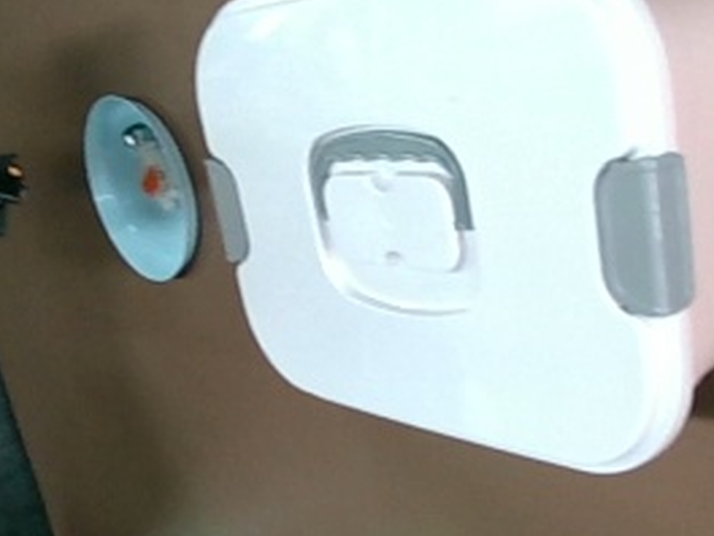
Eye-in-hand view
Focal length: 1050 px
distant one of the point at column 677, row 521, the point at column 431, row 20: The point at column 677, row 521.
foreground pick, the point at column 320, row 369 vs the point at column 247, row 496: The point at column 320, row 369.
sensor-to-point at column 231, row 239 distance: 66.9 cm.
the point at column 212, row 415 depth: 111.8 cm.
depth at the point at column 136, row 353: 122.5 cm.
